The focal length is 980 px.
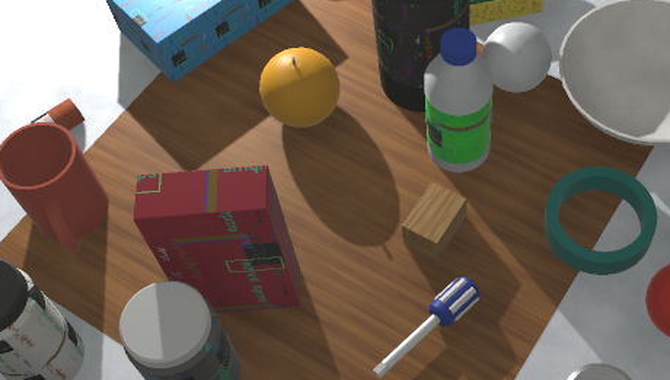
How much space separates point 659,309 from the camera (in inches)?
30.17

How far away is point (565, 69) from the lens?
0.91m

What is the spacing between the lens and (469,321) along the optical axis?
2.716ft

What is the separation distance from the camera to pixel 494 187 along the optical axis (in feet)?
2.93

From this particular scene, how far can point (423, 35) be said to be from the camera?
0.85m

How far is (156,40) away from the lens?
94.4 cm

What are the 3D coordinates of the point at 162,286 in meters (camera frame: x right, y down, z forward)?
(-0.127, 0.071, 0.742)

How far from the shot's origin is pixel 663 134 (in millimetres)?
891

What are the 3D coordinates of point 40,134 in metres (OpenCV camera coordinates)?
(-0.255, -0.048, 0.880)

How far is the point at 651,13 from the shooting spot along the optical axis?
93.3cm

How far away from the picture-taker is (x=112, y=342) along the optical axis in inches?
33.69
